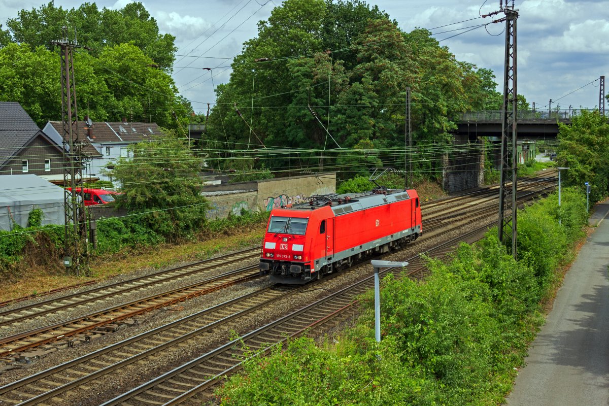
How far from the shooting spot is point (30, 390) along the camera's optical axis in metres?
12.2

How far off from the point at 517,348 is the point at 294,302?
24.4 ft

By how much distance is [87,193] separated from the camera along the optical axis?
36969 millimetres

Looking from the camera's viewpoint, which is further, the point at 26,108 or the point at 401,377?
the point at 26,108

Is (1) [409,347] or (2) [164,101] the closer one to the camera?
(1) [409,347]

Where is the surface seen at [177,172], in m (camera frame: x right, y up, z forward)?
(-6.90, 1.64, 29.88)

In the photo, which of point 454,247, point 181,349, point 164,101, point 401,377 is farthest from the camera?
point 164,101

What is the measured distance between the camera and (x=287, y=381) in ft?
27.0

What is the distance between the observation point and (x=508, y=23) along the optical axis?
2034 cm

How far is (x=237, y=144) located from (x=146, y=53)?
2808 cm

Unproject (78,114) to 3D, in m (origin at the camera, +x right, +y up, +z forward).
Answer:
(-24.27, 9.53, 59.25)

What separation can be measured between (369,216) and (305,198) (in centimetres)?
1613

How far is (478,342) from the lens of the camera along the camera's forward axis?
13.6 metres

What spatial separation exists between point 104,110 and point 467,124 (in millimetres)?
40005

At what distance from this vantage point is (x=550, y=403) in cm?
1281

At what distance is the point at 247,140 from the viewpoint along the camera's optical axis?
184ft

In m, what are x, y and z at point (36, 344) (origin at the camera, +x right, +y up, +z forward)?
(-7.36, -3.89, 15.15)

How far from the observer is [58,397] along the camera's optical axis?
38.9 ft

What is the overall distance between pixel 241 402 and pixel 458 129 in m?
54.3

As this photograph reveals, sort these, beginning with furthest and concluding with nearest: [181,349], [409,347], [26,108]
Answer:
[26,108] > [181,349] > [409,347]

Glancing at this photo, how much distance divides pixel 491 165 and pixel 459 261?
6227cm

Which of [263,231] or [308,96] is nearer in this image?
[263,231]

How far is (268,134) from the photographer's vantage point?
2125 inches
